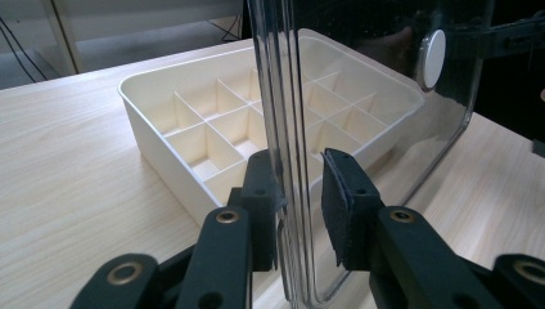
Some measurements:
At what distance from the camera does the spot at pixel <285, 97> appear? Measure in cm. 7.8 centimeters
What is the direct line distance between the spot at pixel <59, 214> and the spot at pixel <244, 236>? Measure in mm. 249 millimeters
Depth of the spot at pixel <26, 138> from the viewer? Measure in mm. 288 millimeters
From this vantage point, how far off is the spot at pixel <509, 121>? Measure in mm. 517 millimeters
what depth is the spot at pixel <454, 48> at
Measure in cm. 23.5 centimeters
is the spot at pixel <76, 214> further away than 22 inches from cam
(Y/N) N
